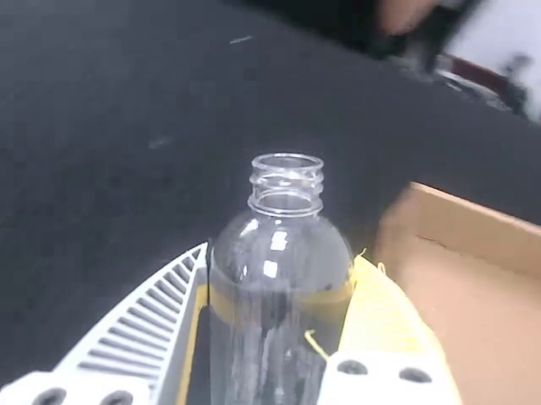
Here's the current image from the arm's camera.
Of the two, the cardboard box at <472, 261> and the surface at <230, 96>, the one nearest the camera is the cardboard box at <472, 261>.
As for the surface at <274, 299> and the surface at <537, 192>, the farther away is the surface at <537, 192>.
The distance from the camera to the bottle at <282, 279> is 10.5 centimetres.
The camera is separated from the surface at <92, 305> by 24.7 centimetres.
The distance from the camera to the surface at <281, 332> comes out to 10.7 centimetres.
